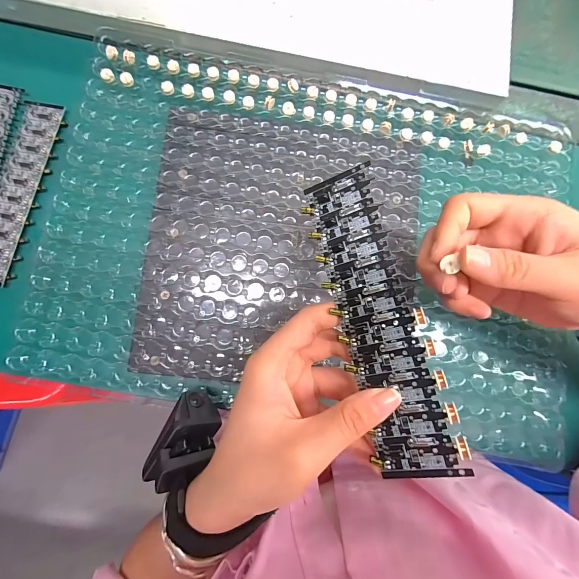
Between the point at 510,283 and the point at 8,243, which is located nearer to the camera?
the point at 510,283

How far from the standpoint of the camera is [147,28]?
0.247 meters

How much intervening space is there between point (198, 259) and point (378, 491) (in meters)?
0.226

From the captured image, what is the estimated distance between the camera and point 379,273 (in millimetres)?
164

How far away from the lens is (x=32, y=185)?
24.4 centimetres

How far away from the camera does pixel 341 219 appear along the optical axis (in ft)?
0.569

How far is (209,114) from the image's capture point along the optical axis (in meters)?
0.253

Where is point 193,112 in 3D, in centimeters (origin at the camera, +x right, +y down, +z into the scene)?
(-8.5, -15.6, 25.3)

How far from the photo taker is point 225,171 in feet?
0.814

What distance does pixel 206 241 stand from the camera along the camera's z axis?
24.6 cm

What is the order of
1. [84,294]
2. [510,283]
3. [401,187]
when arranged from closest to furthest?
[510,283] < [84,294] < [401,187]

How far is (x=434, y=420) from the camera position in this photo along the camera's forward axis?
151mm

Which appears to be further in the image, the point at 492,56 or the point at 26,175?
the point at 492,56

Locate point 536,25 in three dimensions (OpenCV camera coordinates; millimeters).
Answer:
(261, -282, 318)

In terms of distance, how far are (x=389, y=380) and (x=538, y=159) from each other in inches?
10.73

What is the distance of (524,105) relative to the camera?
0.301 m

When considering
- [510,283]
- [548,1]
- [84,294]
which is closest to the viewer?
[510,283]

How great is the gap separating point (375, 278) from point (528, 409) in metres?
0.209

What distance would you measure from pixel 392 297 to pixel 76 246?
23.7 cm

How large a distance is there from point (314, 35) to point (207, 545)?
0.388m

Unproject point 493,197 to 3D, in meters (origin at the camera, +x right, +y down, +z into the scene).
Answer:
(0.109, -0.050, 0.163)

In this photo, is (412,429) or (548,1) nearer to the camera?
(412,429)

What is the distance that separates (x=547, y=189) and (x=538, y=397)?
18.7 cm
